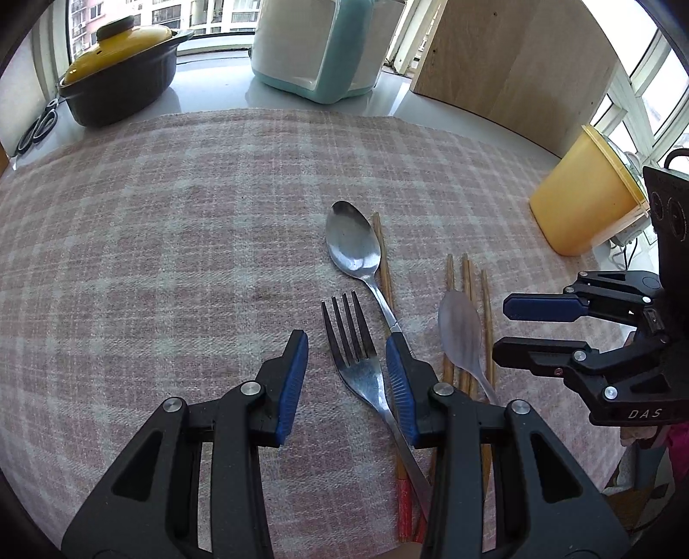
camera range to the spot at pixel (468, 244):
0.204 m
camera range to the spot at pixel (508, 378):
0.157 m
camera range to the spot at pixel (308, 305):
0.146 m
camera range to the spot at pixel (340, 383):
0.131 m
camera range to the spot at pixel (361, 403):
0.129 m
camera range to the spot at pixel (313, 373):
0.130 m
